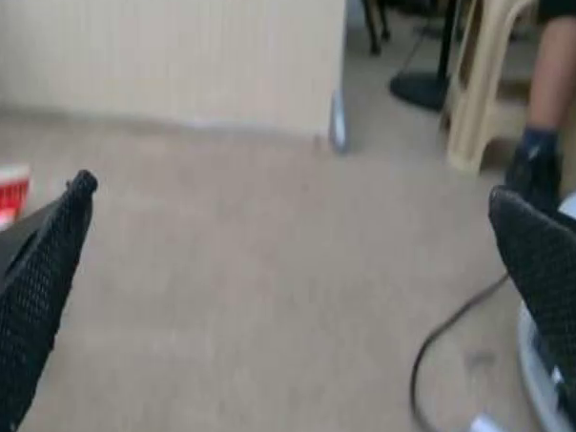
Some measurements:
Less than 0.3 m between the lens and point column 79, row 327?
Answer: No.
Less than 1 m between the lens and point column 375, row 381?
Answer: Yes.
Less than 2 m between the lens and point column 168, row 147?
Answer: Yes.
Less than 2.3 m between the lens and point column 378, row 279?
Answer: Yes.
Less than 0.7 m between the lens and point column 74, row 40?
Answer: No.
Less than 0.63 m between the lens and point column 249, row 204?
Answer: No.
